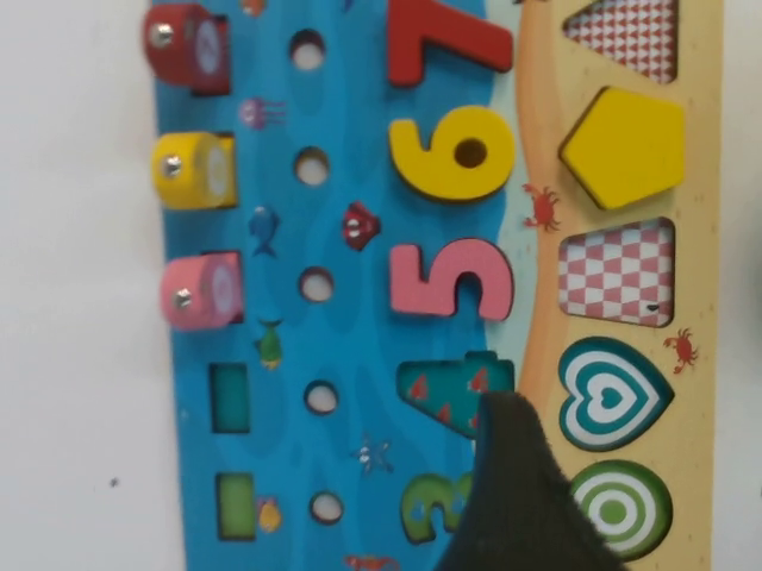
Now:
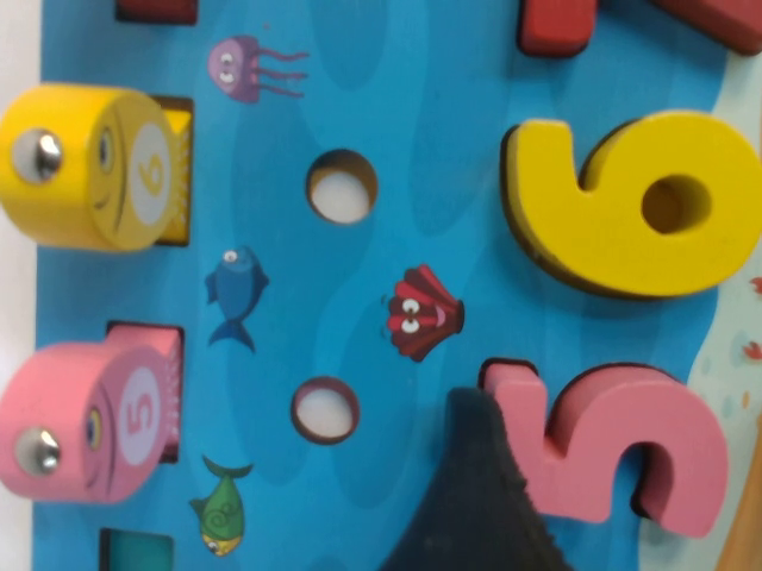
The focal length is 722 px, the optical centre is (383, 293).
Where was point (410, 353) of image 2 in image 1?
[355, 247]
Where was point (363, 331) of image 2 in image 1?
[331, 239]
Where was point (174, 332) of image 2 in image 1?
[235, 253]
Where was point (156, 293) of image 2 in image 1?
[224, 233]
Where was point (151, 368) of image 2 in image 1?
[225, 268]
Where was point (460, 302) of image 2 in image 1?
[377, 217]
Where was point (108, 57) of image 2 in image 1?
[187, 116]
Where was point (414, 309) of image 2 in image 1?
[355, 224]
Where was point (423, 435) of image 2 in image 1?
[368, 290]
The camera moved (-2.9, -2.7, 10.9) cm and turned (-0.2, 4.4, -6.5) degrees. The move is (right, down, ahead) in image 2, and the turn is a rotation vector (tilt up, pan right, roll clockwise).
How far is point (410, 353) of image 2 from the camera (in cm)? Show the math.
Match in image 1: (355, 247)
Lens distortion: small
Corrected for the turn = (355, 247) rotated by (0.2, -4.4, 6.5) degrees = (305, 238)
Parallax in y = 238 − 353 = -115 px
Pixels from centre = 238 − 293 = -55 px
Depth = (focal length × move down − pixels from centre × move ahead) ÷ parallax = (722 × (-2.7) − (-55) × 10.9) ÷ (-115) = (-1949.4 − (-599.5)) ÷ (-115) = -1349.9 ÷ (-115) = 11.7 cm
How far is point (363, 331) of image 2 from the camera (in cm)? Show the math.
Match in image 1: (331, 239)
Lens distortion: small
Corrected for the turn = (331, 239) rotated by (0.2, -4.4, 6.5) degrees = (282, 227)
Parallax in y = 227 − 331 = -104 px
Pixels from centre = 227 − 293 = -66 px
Depth = (focal length × move down − pixels from centre × move ahead) ÷ parallax = (722 × (-2.7) − (-66) × 10.9) ÷ (-104) = (-1949.4 − (-719.4)) ÷ (-104) = -1230 ÷ (-104) = 11.8 cm
